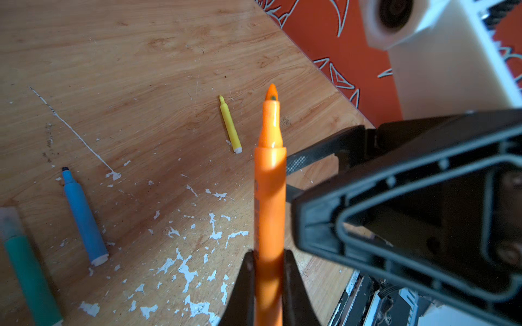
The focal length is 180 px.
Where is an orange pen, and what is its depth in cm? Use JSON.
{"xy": [269, 152], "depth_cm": 7.9}
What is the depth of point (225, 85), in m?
0.39
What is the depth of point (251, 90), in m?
0.41
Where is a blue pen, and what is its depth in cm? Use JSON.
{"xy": [89, 232], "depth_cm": 20.9}
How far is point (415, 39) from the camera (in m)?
0.09
